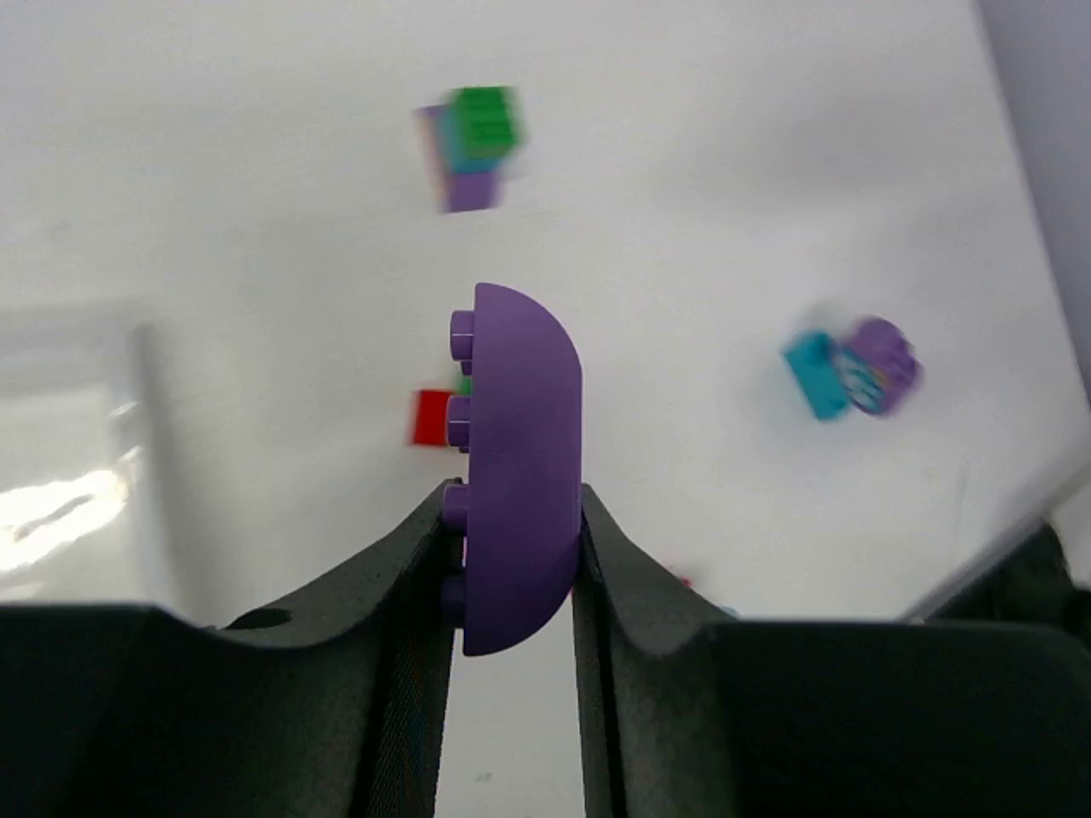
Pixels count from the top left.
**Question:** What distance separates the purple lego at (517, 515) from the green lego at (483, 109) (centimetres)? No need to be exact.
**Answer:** Estimated: 30 cm.

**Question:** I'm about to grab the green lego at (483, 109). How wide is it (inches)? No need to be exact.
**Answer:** Best guess: 1 in.

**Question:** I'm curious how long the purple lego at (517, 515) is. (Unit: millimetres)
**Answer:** 61 mm end to end.

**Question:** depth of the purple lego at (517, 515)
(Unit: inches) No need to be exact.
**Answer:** 4 in, roughly.

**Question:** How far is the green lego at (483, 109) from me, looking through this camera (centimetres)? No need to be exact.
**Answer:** It's about 35 cm away.

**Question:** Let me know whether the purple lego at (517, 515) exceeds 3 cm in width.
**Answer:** Nope.

